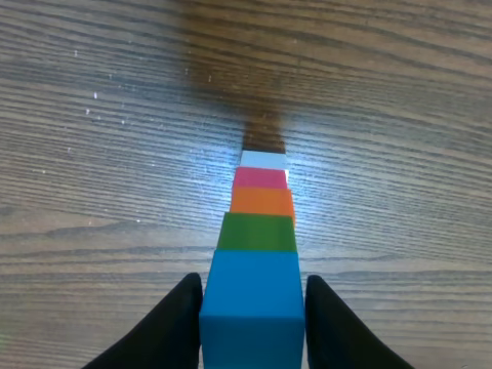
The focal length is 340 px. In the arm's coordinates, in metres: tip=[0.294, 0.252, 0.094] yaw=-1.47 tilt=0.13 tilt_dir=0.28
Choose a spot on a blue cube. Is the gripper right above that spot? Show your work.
Blue cube: pixel (253, 309)
Spot straight below the gripper: (255, 291)
Gap right in the image: about 0.000 m
Gap up in the image: about 0.010 m, ignoring height (the point only appears below the landing spot because of the viewpoint)
Image right, in the arm's axes = (cos(yaw), sin(yaw)) = (cos(-1.47), sin(-1.47)) = (0.101, -0.995)
Image up, in the arm's axes = (-sin(yaw), cos(yaw)) = (0.995, 0.101)
Move = gap right * image right + gap up * image up = 0.000 * (0.101, -0.995) + 0.010 * (0.995, 0.101) = (0.010, 0.001) m
Target = tip + move = (0.294, 0.252) + (0.010, 0.001) = (0.304, 0.253) m
Length of the move = sqrt(0.010^2 + 0.001^2) = 0.010 m
Lined up (within 0.02 m)? 0.010 < 0.02, so yes
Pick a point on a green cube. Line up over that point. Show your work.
Green cube: pixel (256, 233)
Spot straight below the gripper: (255, 291)
Gap right in the image: about 0.000 m
Gap up in the image: about 0.013 m
Image right, in the arm's axes = (cos(yaw), sin(yaw)) = (cos(-1.47), sin(-1.47)) = (0.101, -0.995)
Image up, in the arm's axes = (-sin(yaw), cos(yaw)) = (0.995, 0.101)
Move = gap right * image right + gap up * image up = 0.000 * (0.101, -0.995) + 0.013 * (0.995, 0.101) = (0.013, 0.001) m
Target = tip + move = (0.294, 0.252) + (0.013, 0.001) = (0.307, 0.253) m
Length of the move = sqrt(0.013^2 + 0.001^2) = 0.013 m
Lined up already (within 0.02 m)? 0.013 < 0.02, so yes
